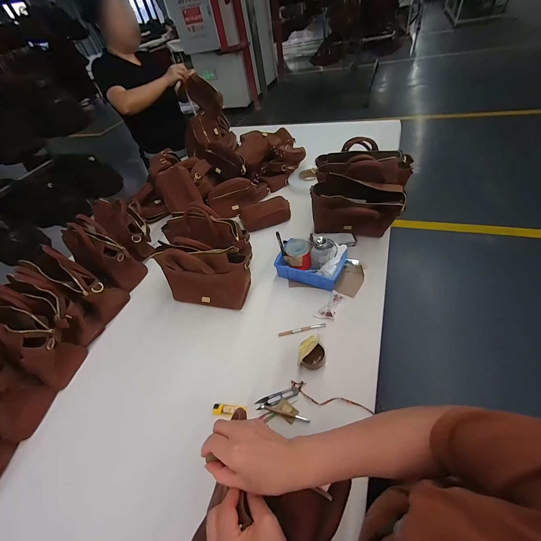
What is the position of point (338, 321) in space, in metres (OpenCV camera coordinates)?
(0.186, 0.140, 0.687)

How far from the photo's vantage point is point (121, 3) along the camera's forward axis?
124.5 cm

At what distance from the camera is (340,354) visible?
0.632m

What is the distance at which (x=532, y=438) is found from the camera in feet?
0.719

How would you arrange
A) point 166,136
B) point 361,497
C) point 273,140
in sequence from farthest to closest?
point 166,136 → point 273,140 → point 361,497

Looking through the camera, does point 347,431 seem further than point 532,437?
Yes

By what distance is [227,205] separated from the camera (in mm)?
1075

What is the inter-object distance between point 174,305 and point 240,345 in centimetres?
26.3

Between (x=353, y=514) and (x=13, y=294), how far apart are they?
933 mm

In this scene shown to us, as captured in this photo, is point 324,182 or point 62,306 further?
point 324,182

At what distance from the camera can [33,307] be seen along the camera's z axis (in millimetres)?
680

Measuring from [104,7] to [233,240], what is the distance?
4.779 ft

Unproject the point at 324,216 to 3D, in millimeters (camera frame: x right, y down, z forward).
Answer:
(179, -179, 831)

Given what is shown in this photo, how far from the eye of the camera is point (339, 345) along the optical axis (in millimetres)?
647

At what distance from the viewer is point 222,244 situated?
0.782 meters

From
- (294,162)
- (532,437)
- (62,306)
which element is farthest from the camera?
(294,162)

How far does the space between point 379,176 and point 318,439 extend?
0.725 meters

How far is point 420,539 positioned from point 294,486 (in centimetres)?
14.0

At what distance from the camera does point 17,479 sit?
57.0 centimetres

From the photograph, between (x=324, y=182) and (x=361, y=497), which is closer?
(x=361, y=497)

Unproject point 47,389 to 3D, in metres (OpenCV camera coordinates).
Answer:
(-0.589, 0.315, 0.661)

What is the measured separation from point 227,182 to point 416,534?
1.062m

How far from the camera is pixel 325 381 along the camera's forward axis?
589 mm
